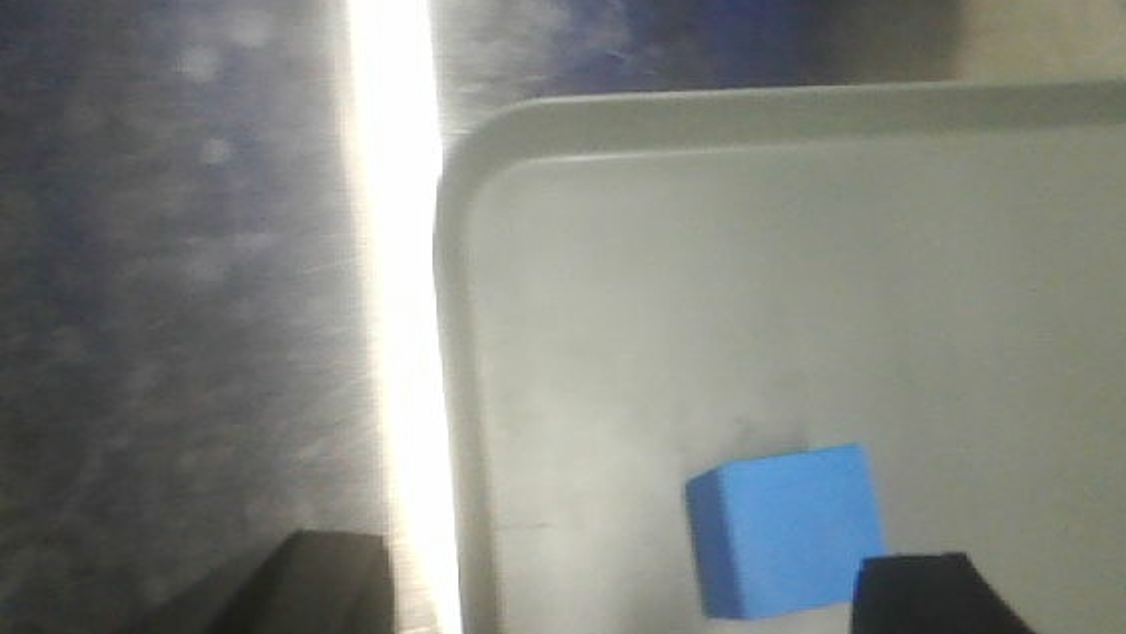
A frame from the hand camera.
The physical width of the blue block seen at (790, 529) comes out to 47 mm.
